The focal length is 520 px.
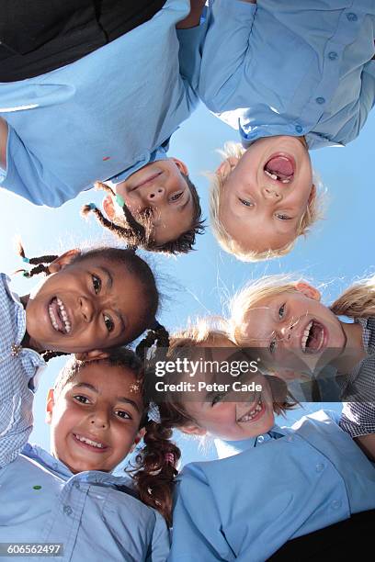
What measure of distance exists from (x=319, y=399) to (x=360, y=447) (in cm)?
9

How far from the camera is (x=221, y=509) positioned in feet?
2.30

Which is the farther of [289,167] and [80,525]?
[289,167]

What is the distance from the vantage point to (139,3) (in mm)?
673

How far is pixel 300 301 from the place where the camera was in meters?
0.89

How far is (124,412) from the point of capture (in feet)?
2.71

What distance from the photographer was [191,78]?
0.91 meters

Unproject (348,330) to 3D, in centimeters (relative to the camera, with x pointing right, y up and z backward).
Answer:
(27, -8, -86)

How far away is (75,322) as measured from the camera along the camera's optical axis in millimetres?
785

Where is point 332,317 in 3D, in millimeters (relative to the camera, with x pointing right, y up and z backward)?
(242, -61, -873)

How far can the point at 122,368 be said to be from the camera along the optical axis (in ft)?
2.73

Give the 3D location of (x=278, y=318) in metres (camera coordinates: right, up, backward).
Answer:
(0.15, -0.06, -0.88)

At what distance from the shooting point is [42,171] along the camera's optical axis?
84cm

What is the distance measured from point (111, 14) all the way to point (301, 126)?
1.14 ft

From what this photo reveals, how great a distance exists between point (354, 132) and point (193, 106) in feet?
0.97

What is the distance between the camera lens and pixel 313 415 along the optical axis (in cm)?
84

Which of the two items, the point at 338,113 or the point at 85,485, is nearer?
the point at 85,485

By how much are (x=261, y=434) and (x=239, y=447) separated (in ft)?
0.13

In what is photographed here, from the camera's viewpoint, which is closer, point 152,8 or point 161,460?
point 152,8

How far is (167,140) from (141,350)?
377 mm

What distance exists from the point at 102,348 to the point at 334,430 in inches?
14.9
